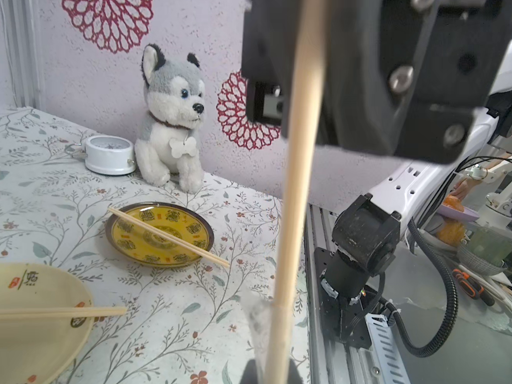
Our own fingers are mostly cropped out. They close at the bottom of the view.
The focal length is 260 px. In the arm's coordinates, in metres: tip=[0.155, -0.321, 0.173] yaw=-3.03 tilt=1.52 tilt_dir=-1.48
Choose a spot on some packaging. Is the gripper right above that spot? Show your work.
Packaging: at (257, 333)
Going straight down, the gripper lands: below the image
Error right in the image ≈ -0.014 m
Error up in the image ≈ -0.005 m, ignoring height (the point only appears above the landing spot because of the viewpoint)
Image right, in the arm's axes = (cos(yaw), sin(yaw)) = (cos(-3.03), sin(-3.03)) = (-0.994, -0.111)
Image up, in the arm's axes = (-sin(yaw), cos(yaw)) = (0.111, -0.994)
Move = error right × image right + error up × image up = -0.014 × (-0.994, -0.111) + (-0.005) × (0.111, -0.994) = (0.013, 0.007) m
Goal = tip + move = (0.155, -0.321) + (0.013, 0.007) = (0.168, -0.314) m
Distance to move = √(0.013² + 0.007²) = 0.015 m
Lined up (within 0.02 m)? 0.015 < 0.02, so yes
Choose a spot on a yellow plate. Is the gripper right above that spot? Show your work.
Yellow plate: at (159, 243)
Going straight down, the gripper lands: below the image
Error right in the image ≈ -0.130 m
Error up in the image ≈ 0.276 m
Image right, in the arm's axes = (cos(yaw), sin(yaw)) = (cos(-3.03), sin(-3.03)) = (-0.994, -0.111)
Image up, in the arm's axes = (-sin(yaw), cos(yaw)) = (0.111, -0.994)
Move = error right × image right + error up × image up = -0.130 × (-0.994, -0.111) + 0.276 × (0.111, -0.994) = (0.160, -0.260) m
Goal = tip + move = (0.155, -0.321) + (0.160, -0.260) = (0.315, -0.581) m
Distance to move = √(0.160² + (-0.260)²) = 0.305 m
Lined up (within 0.02 m)? 0.305 ≥ 0.02, so no
